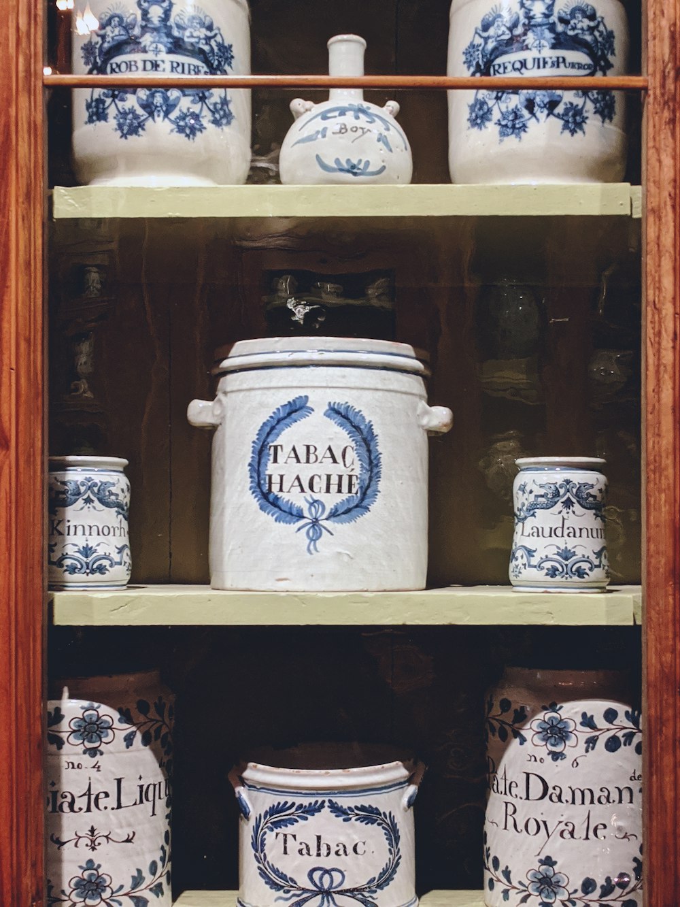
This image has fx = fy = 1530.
Input: Estimate the ceramic flask with narrow neck at (345, 133)'s real width, not how big it looks in the image. (in metres) Format: JSON
Output: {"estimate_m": 0.12}
Input: Please tell me how long the jar lid at (320, 354) is. (in metres) Format: JSON
Output: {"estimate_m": 0.22}
Input: What is the length of the horizontal wooden rod at (369, 84) at its widest or tallest, whichever is longer in metres? Format: JSON
Output: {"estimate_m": 0.61}
Input: For this image, determine the depth of the green painted shelf board at (347, 201). (in metres) Format: JSON
Output: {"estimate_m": 1.55}
